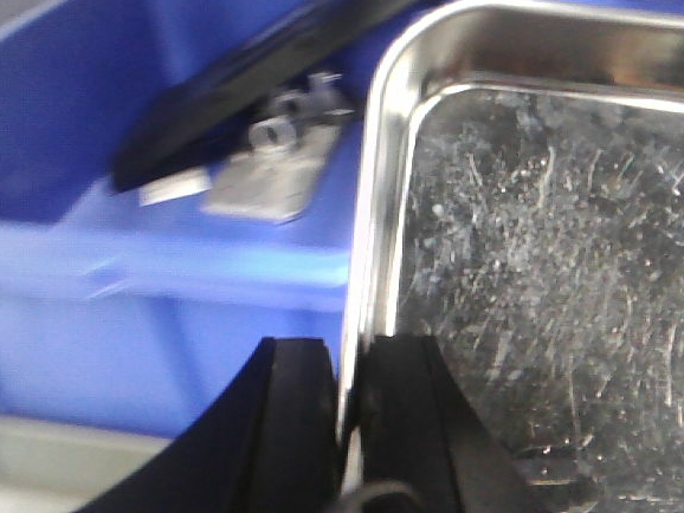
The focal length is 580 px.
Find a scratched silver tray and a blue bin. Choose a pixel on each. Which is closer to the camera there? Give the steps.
Scratched silver tray: at (544, 205), depth ≈ 14.4 cm
Blue bin: at (118, 311), depth ≈ 29.4 cm
Depths: 14.4 < 29.4
Closer to the camera: scratched silver tray
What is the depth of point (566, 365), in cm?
14.0
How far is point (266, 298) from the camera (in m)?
0.248
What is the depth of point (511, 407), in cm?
13.9
